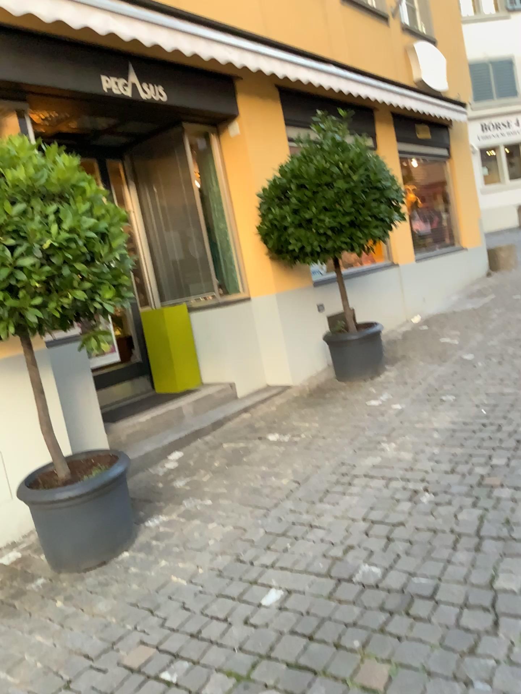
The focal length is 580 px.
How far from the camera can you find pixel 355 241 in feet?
15.9

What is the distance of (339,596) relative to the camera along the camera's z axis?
2223 mm

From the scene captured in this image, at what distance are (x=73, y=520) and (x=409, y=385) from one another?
296 cm

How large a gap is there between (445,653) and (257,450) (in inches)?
89.6

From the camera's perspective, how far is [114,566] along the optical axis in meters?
2.84

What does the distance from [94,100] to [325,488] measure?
313cm

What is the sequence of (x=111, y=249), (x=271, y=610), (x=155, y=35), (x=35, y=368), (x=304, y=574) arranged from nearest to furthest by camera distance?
(x=271, y=610)
(x=304, y=574)
(x=111, y=249)
(x=35, y=368)
(x=155, y=35)

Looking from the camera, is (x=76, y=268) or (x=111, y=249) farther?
(x=111, y=249)

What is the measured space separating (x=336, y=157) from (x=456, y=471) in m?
2.79

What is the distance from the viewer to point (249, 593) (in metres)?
2.37

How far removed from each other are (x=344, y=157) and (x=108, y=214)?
8.64 feet

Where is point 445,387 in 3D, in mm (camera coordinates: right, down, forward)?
(1448, 376, 4520)

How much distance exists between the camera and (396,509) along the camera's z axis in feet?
9.14

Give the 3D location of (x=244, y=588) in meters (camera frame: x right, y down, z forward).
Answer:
(-0.06, 1.04, 2.42)

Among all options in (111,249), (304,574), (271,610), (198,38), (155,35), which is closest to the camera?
(271,610)

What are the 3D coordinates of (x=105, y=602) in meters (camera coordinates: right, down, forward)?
(-0.67, 1.15, 2.54)

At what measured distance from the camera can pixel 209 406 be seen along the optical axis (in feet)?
16.2

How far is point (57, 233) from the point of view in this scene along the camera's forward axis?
7.87 feet

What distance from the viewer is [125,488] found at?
9.82 feet

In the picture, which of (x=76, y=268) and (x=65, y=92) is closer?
(x=76, y=268)

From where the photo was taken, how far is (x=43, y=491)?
2.77m

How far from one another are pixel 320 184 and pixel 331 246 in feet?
1.72

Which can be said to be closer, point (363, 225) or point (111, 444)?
point (111, 444)
